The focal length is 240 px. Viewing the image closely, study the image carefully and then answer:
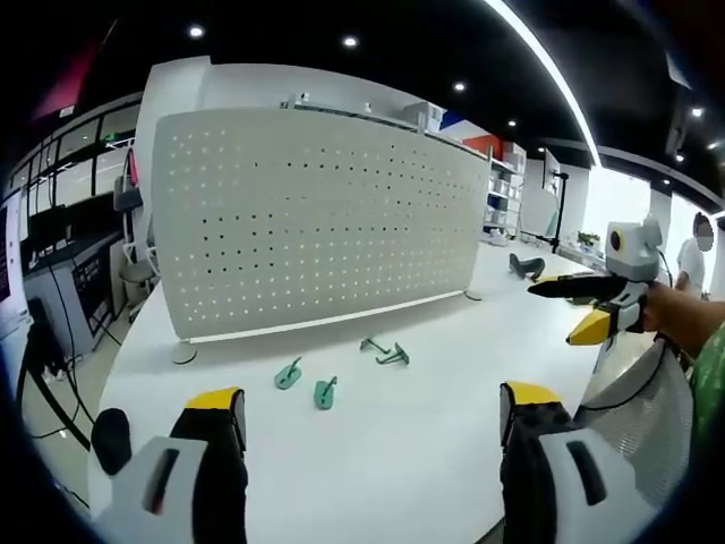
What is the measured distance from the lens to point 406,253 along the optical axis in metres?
0.487

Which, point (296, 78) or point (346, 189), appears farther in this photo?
point (296, 78)

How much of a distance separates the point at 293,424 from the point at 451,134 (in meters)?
4.314

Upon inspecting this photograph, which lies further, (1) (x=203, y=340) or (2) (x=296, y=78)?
(2) (x=296, y=78)

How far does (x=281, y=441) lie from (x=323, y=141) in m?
0.410

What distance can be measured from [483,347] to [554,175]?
2.091 m

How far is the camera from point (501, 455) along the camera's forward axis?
19.3cm

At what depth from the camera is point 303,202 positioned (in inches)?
13.70

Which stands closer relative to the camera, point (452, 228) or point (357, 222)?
point (357, 222)

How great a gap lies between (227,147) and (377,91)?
3.278 metres

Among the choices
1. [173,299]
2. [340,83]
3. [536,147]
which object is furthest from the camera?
[536,147]

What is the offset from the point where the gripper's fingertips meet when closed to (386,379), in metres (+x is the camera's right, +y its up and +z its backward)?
(0.028, -0.096, -0.200)

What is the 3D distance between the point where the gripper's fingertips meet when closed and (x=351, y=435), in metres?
0.168

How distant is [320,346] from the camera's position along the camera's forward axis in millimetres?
381

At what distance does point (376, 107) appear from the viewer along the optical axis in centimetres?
261.9

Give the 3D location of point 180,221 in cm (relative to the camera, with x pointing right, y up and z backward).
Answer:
(-27.1, 8.1, -26.0)

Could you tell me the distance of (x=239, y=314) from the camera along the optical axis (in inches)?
14.07

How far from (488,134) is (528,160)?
144.1 cm

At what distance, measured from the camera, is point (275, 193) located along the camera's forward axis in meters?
0.322

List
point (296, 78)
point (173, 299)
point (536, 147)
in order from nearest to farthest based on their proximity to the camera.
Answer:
1. point (173, 299)
2. point (296, 78)
3. point (536, 147)

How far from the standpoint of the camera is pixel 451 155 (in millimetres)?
455

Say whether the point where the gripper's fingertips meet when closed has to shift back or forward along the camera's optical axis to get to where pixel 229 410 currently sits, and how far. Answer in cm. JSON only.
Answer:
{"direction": "back", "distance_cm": 4.9}

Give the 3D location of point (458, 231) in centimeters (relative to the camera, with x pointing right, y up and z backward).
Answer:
(21.7, 11.1, -54.8)

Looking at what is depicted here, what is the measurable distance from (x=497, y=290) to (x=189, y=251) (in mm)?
789

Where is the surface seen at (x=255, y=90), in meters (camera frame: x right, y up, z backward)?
(-1.267, 2.093, -1.835)

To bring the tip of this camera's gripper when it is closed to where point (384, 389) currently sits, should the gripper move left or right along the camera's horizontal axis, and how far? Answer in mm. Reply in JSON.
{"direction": "right", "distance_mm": 24}

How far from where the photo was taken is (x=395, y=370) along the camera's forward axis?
13.58 inches
